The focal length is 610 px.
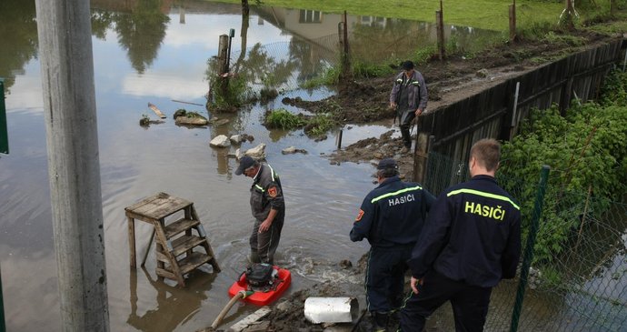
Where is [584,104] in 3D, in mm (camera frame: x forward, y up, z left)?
(14211, 1429, -6272)

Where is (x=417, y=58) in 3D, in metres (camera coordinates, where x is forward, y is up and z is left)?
(20.58, 3.59, -3.48)

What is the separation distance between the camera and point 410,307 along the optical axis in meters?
5.26

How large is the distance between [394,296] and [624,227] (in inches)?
235

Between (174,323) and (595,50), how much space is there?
12844 mm

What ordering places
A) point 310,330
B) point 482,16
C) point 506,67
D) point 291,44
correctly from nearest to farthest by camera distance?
point 310,330
point 506,67
point 291,44
point 482,16

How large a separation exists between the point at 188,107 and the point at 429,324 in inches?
414

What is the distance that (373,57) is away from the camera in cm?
2150

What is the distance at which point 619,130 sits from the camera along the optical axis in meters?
11.5

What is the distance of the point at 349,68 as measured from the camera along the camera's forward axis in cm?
1806

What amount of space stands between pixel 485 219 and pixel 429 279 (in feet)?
2.36

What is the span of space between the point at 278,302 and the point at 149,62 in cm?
1491

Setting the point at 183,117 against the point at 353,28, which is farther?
the point at 353,28

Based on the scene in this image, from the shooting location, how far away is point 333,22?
3438 cm

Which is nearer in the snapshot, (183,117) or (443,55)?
(183,117)

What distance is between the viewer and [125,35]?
2459 centimetres

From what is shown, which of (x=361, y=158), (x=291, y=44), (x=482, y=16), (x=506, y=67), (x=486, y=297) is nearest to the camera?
(x=486, y=297)

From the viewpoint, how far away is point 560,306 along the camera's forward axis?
7.23 meters

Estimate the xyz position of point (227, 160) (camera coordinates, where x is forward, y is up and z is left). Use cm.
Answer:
(1202, 11, 168)

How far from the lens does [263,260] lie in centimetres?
774

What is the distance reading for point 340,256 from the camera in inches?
332

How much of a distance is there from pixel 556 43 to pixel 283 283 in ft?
62.7
